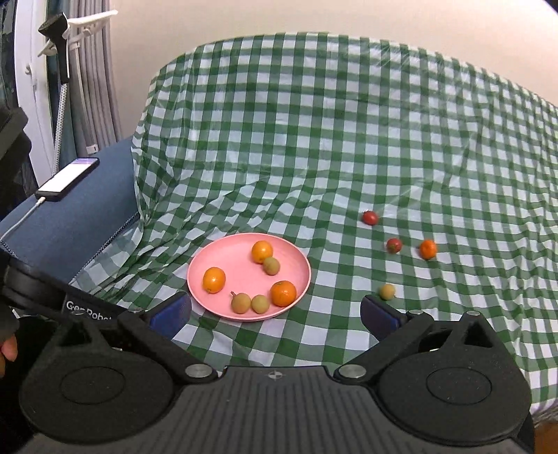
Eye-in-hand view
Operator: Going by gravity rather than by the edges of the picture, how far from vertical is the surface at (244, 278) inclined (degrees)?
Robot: 89 degrees
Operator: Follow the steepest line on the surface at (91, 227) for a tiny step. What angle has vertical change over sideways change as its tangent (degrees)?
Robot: 84 degrees
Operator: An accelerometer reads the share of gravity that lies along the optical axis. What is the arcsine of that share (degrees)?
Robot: 36 degrees
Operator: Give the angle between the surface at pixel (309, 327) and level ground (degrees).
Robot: 0 degrees
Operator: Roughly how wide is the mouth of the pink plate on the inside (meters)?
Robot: 0.188 meters
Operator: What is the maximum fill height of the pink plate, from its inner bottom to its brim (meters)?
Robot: 0.019 meters
